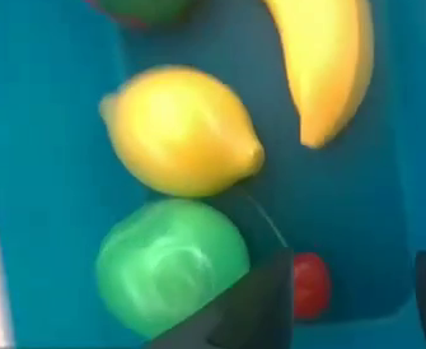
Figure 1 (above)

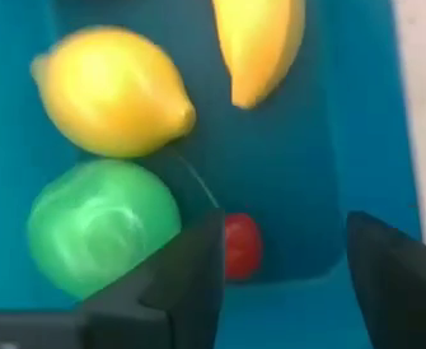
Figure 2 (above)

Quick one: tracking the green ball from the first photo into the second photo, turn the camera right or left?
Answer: Left.
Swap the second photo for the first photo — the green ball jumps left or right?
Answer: Right.
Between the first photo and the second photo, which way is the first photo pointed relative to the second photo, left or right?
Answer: Left.
